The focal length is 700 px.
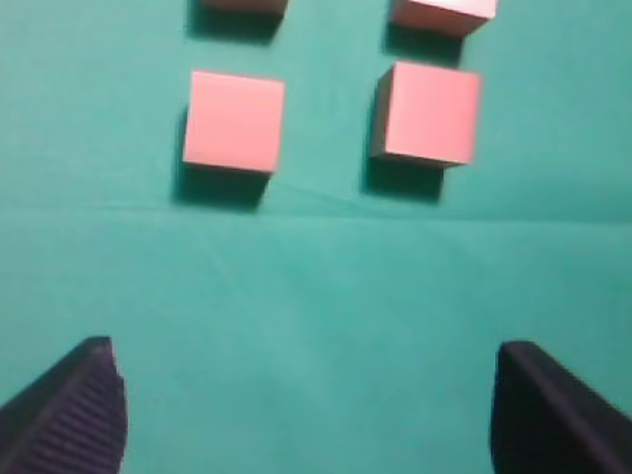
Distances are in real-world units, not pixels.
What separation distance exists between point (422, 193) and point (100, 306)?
0.122 m

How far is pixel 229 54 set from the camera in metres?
0.251

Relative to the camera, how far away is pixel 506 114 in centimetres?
26.5

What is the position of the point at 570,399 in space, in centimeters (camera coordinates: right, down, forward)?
(3.4, 2.2, 9.7)

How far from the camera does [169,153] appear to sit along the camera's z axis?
251 mm

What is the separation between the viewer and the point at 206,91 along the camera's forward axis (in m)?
0.222

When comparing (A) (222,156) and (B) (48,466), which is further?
(A) (222,156)

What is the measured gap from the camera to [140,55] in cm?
24.8

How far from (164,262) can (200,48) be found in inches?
3.07

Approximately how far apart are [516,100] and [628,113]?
0.149 ft

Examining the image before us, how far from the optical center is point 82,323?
0.820 ft

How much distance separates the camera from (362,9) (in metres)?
0.256

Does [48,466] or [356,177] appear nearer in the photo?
[48,466]

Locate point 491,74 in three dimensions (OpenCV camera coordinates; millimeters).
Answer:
(66, -62, 264)

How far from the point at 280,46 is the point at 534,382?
18.1 centimetres

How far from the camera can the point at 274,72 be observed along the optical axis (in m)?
0.254

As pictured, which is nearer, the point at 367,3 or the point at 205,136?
the point at 205,136

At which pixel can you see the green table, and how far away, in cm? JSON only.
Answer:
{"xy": [22, 262], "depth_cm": 24.7}
